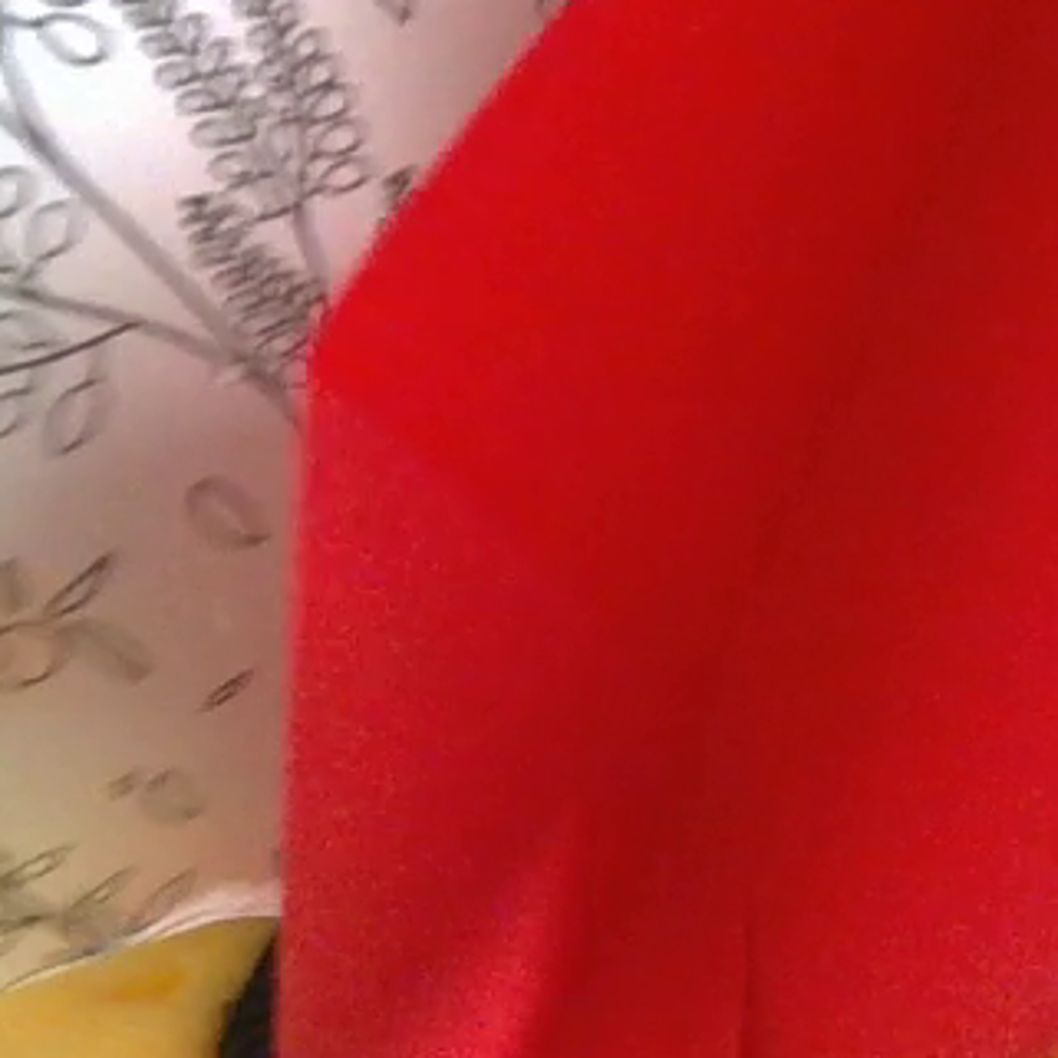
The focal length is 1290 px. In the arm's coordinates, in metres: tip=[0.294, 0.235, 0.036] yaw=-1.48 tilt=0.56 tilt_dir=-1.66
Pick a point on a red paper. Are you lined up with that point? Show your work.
Red paper: at (782, 598)
Where the gripper would land: (622, 970)
Error right in the picture: about 0.015 m
Error up in the picture: about 0.025 m
Picture right, in the arm's axes = (cos(yaw), sin(yaw)) = (cos(-1.48), sin(-1.48)) = (0.091, -0.996)
Picture up, in the arm's axes = (-sin(yaw), cos(yaw)) = (0.996, 0.091)
Move = error right * picture right + error up * picture up = 0.015 * (0.091, -0.996) + 0.025 * (0.996, 0.091) = (0.026, -0.013) m
New position = tip + move = (0.294, 0.235) + (0.026, -0.013) = (0.320, 0.222) m
Length of the move = sqrt(0.026^2 + (-0.013)^2) = 0.029 m
Lined up (within 0.02 m)? 0.029 >= 0.02, so no
